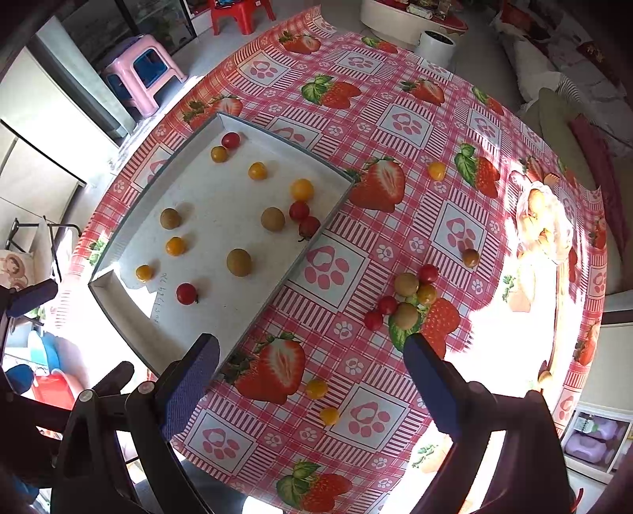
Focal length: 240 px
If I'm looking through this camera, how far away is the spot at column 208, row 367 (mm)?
95 mm
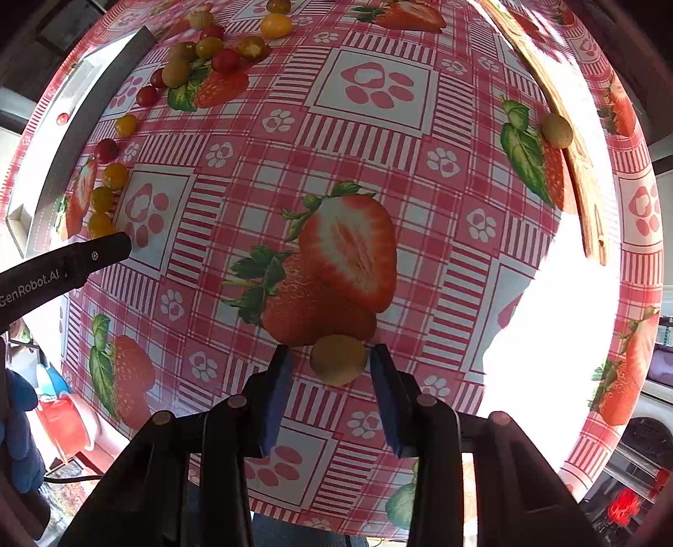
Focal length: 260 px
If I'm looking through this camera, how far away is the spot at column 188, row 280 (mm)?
131 mm
